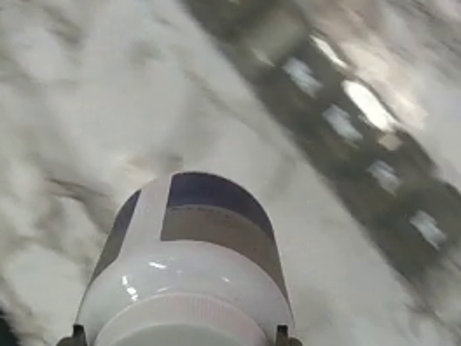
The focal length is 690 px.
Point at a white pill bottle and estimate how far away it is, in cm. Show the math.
Location: (185, 301)
Opposite edges: (78, 309), (273, 344)
Size in the image = √((273 - 78)² + (344 - 309)²) = 198 px
Actual size ≈ 4.2 cm
Depth = focal length · actual size / size in the image = 690 · 4.2 / 198 = 14.6 cm
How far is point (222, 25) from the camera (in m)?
0.332
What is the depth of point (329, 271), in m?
0.322
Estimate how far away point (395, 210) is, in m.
0.300
